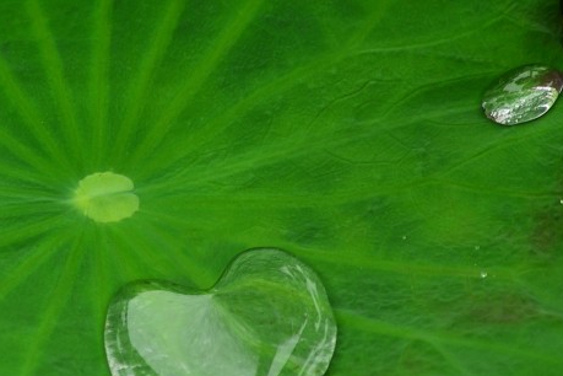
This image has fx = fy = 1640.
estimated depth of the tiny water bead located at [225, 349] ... 386 mm
